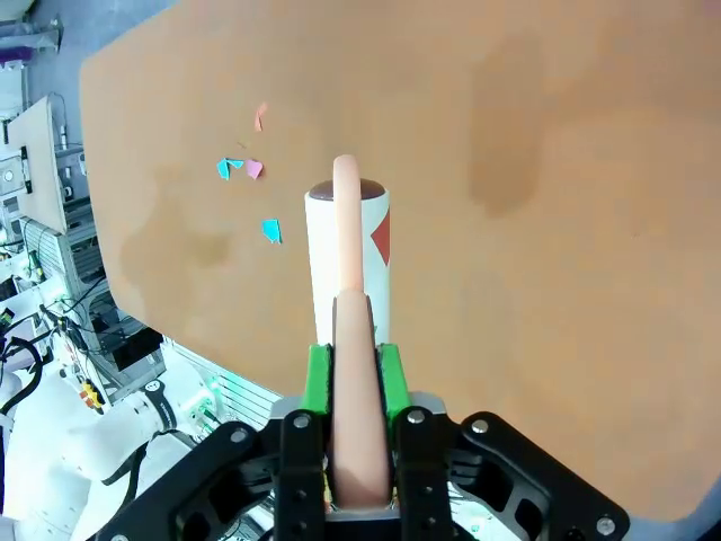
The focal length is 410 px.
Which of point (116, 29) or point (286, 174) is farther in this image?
point (116, 29)

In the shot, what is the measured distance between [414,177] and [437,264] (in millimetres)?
86

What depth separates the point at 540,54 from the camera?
271 millimetres

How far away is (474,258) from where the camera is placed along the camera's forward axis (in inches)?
14.47

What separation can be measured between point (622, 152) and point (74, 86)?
354.9 cm

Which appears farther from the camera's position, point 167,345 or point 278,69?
point 167,345

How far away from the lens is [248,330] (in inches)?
23.63

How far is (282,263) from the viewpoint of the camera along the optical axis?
1.670 feet

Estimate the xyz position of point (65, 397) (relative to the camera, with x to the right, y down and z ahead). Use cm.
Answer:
(-260.2, 104.0, 283.0)

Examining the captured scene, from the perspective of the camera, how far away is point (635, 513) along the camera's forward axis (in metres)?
0.36

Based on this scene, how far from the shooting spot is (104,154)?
2.272 feet

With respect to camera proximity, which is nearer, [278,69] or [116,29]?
[278,69]

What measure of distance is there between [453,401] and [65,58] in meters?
3.79

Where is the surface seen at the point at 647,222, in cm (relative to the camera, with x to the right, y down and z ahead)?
(22.9, -4.5, 27.0)

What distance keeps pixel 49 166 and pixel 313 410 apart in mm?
1825

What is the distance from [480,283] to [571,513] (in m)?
0.31

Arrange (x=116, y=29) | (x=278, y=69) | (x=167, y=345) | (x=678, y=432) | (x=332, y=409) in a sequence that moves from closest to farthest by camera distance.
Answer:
(x=332, y=409) → (x=678, y=432) → (x=278, y=69) → (x=167, y=345) → (x=116, y=29)

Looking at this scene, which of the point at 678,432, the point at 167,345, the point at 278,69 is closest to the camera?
the point at 678,432

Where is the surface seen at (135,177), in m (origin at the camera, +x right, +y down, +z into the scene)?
(-0.407, -0.183, 0.646)

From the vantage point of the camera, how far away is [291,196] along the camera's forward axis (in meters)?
0.46

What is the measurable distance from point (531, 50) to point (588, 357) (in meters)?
0.28

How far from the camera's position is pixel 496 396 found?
0.41m

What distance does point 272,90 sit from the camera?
426 millimetres
